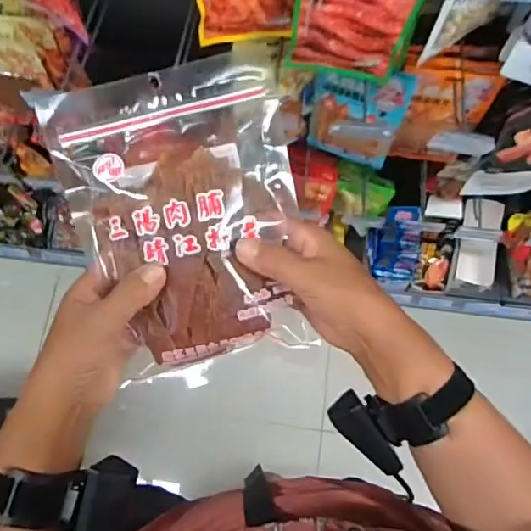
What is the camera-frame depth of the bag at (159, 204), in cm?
40.8
